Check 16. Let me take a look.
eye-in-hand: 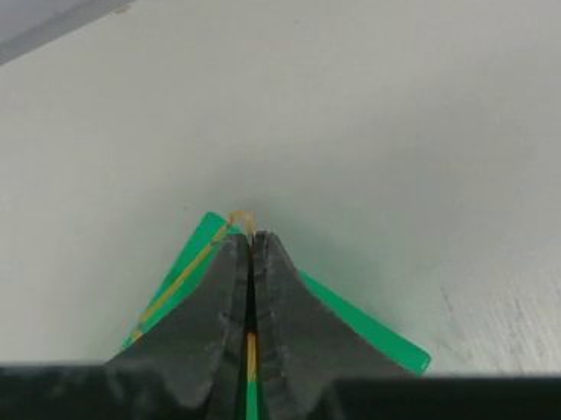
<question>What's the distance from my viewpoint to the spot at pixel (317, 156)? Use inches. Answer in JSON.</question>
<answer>{"estimate_in": 15.1}</answer>
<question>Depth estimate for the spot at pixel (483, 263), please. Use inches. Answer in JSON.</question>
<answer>{"estimate_in": 14.1}</answer>
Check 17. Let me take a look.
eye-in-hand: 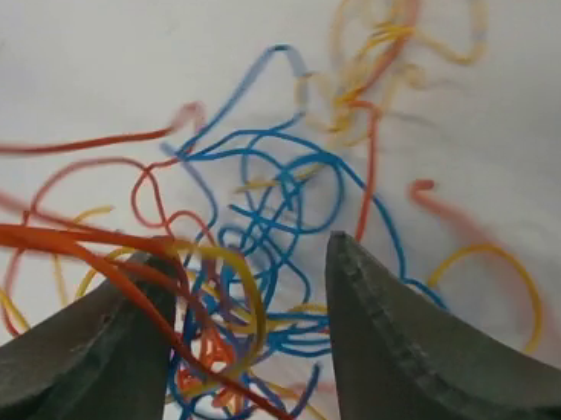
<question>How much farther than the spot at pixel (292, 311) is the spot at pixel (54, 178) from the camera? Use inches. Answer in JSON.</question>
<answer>{"estimate_in": 3.4}</answer>
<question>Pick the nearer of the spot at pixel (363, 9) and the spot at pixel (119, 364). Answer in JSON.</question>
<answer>{"estimate": "spot at pixel (119, 364)"}</answer>
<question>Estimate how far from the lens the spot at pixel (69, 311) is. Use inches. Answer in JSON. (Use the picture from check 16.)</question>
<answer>{"estimate_in": 15.9}</answer>
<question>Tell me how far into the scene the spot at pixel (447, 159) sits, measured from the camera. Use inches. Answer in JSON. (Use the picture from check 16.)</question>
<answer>{"estimate_in": 14.6}</answer>
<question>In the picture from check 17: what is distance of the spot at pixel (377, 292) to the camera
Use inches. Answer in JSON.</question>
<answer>{"estimate_in": 4.2}</answer>
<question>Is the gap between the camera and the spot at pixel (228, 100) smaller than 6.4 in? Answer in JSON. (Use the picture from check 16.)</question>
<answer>{"estimate": false}</answer>
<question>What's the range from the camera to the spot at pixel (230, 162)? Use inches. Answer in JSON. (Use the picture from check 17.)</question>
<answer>{"estimate_in": 10.5}</answer>
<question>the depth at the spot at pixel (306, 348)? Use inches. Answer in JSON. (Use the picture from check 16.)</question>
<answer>{"estimate_in": 3.3}</answer>
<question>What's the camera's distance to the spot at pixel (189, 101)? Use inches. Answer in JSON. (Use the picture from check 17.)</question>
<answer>{"estimate_in": 11.1}</answer>
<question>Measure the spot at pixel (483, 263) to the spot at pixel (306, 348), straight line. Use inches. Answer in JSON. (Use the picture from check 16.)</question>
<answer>{"estimate_in": 11.6}</answer>
